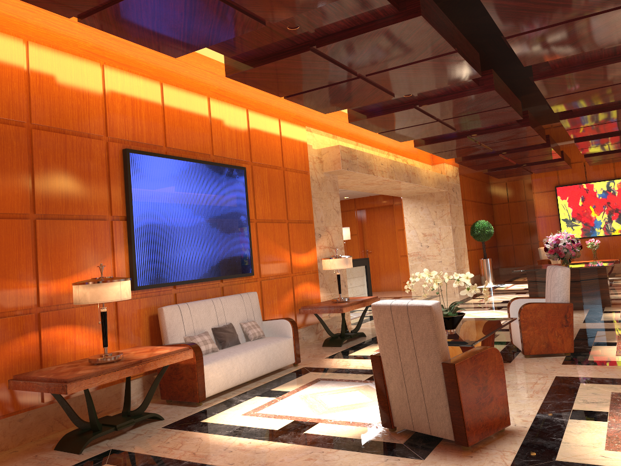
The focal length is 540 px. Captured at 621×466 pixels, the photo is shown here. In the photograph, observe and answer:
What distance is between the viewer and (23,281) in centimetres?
449

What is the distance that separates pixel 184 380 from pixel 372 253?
1257 cm

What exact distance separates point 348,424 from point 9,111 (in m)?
3.81

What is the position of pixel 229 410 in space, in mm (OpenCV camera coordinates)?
(-732, 1799, 4860)

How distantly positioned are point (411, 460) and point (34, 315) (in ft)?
10.7

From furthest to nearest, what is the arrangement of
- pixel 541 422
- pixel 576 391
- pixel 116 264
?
pixel 116 264 → pixel 576 391 → pixel 541 422

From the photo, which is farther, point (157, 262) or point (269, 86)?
point (269, 86)

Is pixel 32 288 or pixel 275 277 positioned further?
pixel 275 277

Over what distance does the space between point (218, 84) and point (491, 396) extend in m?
5.13

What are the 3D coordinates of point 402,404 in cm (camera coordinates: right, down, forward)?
(64, 135, 377)

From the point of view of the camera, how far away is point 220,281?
6.60 meters

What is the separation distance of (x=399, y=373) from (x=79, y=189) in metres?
3.35

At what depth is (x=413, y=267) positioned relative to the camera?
14.8 meters

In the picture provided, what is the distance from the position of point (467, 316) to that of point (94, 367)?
7126mm

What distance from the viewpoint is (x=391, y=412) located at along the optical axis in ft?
12.7

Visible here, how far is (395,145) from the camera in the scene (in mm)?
12395

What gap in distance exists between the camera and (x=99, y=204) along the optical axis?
5216mm

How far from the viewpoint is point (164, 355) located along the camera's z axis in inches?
181

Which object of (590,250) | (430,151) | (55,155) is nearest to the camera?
(55,155)

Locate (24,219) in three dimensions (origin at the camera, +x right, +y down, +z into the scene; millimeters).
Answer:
(-2424, 72, 4555)

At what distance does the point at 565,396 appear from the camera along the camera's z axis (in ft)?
14.5

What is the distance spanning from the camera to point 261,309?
7.29 meters

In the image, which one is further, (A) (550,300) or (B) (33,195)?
(A) (550,300)
